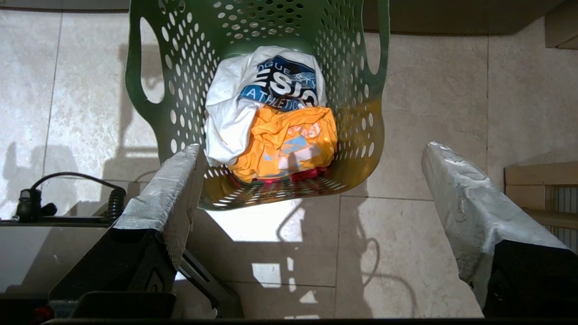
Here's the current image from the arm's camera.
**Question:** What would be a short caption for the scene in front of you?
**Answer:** Laundry basket on a sunlit tiled floor

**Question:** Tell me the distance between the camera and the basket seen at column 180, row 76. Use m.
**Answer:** 0.434 m

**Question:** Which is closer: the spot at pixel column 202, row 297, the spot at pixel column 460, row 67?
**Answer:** the spot at pixel column 202, row 297

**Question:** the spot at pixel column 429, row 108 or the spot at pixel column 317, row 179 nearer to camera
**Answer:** the spot at pixel column 317, row 179

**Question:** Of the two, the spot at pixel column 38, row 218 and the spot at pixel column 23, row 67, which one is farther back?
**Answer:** the spot at pixel column 23, row 67

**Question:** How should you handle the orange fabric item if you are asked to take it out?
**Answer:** Pinch a loose fold of the cloth and lift it slowly so it doesn't drag the white one along.

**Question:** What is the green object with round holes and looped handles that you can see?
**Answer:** A laundry basket

